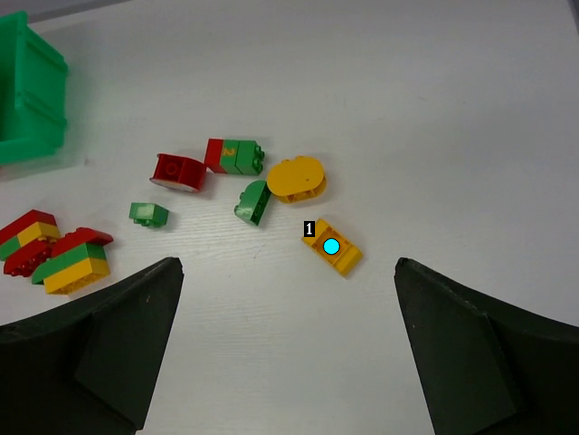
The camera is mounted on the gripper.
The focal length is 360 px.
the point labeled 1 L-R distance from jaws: Right: 5 cm.
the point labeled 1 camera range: 38 cm.
